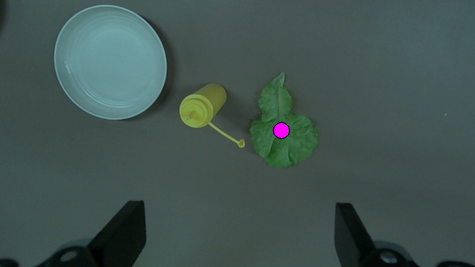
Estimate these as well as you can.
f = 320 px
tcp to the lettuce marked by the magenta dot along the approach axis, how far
40.7cm
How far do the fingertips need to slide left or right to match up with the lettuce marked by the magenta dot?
right 4.4cm
